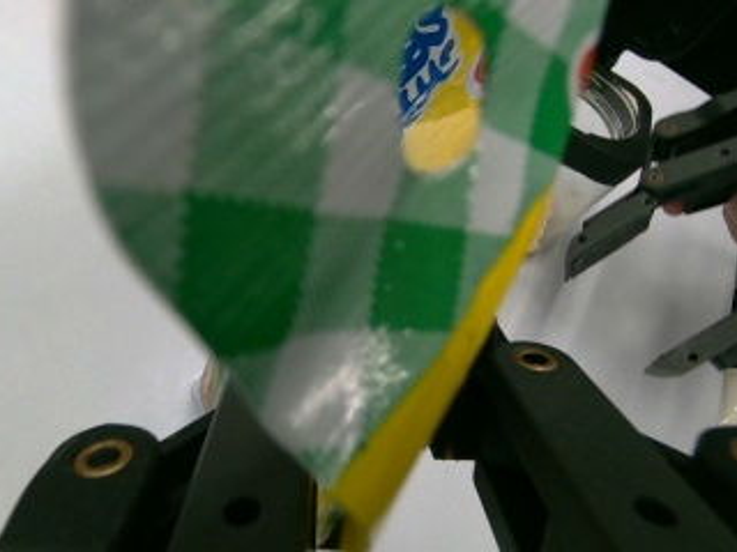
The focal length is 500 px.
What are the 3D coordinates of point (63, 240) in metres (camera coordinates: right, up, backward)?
(-0.130, 0.015, -0.201)

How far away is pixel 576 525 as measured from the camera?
0.053m

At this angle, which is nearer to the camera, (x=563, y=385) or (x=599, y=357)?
(x=563, y=385)

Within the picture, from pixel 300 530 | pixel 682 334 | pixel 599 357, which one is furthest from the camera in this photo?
pixel 682 334

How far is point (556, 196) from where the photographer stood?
0.846ft

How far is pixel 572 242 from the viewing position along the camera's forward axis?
204mm

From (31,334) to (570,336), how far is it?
0.260 meters

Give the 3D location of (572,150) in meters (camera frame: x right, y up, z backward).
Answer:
(0.091, 0.057, -0.233)

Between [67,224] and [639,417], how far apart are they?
295mm

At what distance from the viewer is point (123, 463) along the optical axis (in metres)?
0.058

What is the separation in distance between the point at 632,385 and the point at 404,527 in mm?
159

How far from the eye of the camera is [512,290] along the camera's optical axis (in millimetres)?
284

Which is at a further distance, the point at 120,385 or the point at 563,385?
the point at 120,385

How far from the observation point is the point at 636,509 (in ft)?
0.176

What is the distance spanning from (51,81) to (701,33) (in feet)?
1.067

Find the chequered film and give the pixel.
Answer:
[318,231]

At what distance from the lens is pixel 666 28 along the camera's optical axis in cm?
26.5

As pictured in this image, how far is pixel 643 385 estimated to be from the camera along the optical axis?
28.6 cm
